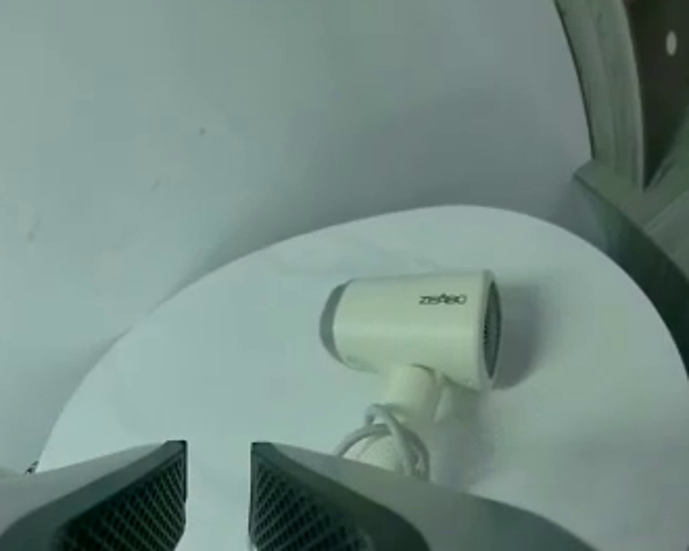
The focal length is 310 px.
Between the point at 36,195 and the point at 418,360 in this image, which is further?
the point at 36,195

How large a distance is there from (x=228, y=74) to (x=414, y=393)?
1.238ft

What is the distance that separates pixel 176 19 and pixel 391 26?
9.54 inches

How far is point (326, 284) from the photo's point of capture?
33.7 centimetres

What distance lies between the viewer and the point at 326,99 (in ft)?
1.227

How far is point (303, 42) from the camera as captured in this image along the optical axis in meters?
0.323

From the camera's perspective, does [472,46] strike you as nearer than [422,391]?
No

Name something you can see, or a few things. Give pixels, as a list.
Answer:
- white table (249, 349)

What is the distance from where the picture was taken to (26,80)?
0.762 feet

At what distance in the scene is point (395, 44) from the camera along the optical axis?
34.6 cm

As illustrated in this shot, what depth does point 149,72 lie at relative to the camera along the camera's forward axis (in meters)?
0.293

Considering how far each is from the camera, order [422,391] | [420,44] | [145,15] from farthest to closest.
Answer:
[420,44]
[145,15]
[422,391]

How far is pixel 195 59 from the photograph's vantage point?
0.302 m

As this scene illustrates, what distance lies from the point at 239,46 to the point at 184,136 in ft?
0.435

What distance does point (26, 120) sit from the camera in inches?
10.30

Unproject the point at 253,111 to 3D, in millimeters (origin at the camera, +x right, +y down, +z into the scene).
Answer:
(-101, -207, 362)

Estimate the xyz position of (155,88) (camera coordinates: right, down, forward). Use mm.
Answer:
(-211, -237, 307)
